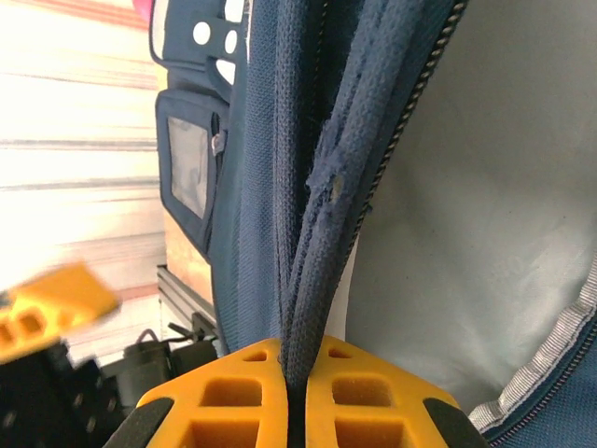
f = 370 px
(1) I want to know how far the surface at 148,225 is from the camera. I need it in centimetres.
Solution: approximately 74.5 cm
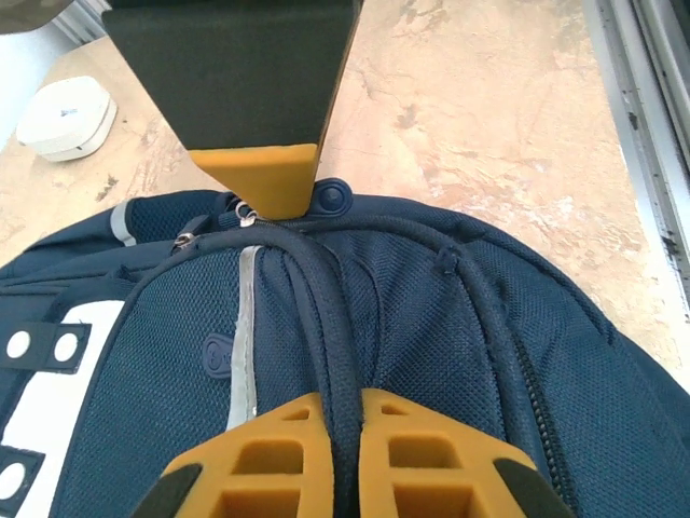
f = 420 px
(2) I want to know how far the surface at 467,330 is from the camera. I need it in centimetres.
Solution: approximately 10.3 cm
